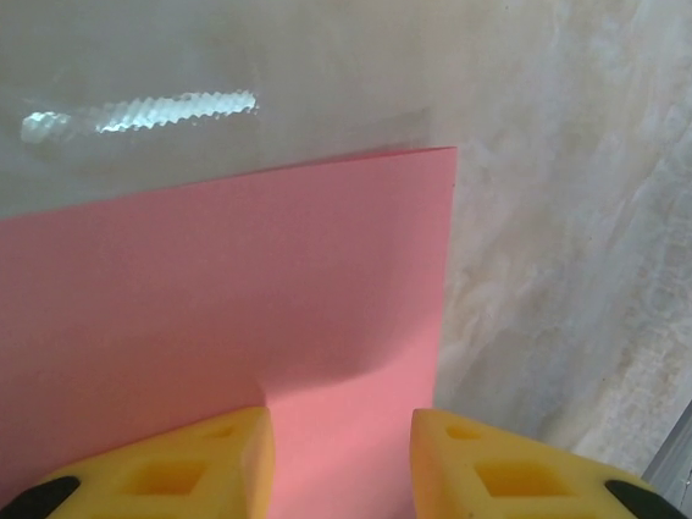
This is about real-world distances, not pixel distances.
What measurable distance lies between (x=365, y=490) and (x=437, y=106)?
0.316ft

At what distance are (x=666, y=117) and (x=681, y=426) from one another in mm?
414

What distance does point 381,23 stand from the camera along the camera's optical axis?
0.085 metres

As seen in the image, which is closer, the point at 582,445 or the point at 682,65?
the point at 682,65

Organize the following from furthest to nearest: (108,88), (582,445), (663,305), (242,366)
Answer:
(663,305) > (582,445) > (242,366) > (108,88)

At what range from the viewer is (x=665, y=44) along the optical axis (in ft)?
0.589

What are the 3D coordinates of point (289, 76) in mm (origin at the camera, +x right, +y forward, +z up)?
(-9, 76, 29)

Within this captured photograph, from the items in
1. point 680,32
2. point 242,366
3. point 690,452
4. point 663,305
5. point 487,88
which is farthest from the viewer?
point 690,452

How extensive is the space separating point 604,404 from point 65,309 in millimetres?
276

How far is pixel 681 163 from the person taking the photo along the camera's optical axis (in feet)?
0.770

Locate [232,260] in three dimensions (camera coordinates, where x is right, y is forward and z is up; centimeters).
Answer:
(-1.8, 7.6, 0.0)

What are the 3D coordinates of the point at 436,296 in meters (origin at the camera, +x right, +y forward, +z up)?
(0.022, 0.120, -0.009)

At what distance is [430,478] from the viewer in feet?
0.253

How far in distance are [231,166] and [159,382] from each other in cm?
3.5

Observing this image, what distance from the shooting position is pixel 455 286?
126 mm

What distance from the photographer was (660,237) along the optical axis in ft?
0.805

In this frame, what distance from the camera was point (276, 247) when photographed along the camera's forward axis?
8.2 cm

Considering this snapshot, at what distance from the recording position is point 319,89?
0.263 ft

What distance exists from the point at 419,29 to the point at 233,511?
88mm

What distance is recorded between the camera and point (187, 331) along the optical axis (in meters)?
0.075

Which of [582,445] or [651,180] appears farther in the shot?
[582,445]

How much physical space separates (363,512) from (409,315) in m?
0.056

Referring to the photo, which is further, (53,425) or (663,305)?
(663,305)
